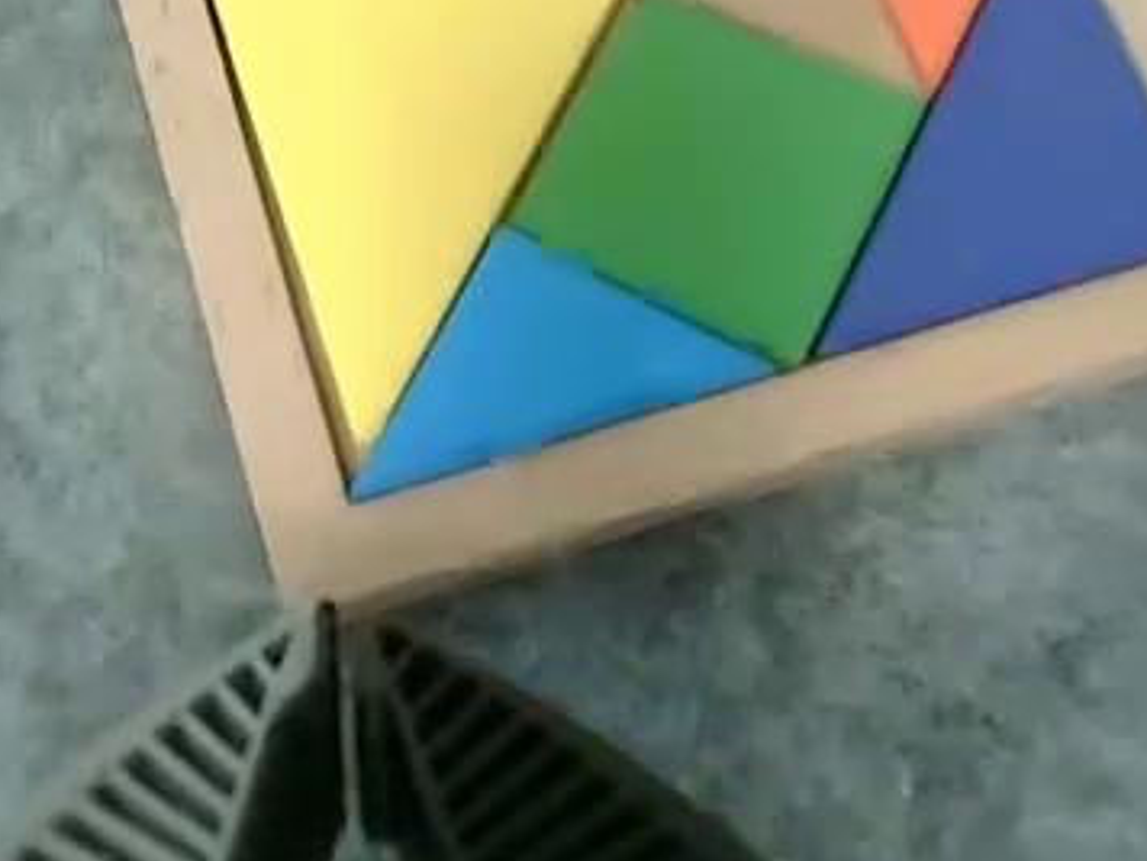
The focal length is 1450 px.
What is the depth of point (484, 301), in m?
0.161
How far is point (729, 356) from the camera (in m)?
0.159
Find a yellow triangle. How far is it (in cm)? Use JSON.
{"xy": [414, 17], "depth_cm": 17.1}
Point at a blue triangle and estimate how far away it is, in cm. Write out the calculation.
Pixel: (542, 356)
Opposite edges: (498, 230), (563, 436)
Apparent size = sqrt((563 - 498)^2 + (436 - 230)^2) = 216 px
Real size ≈ 2.5 cm
Distance = focal length * real size / apparent size = 1450 * 2.5 / 216 = 16.8 cm
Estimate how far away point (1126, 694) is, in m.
0.153
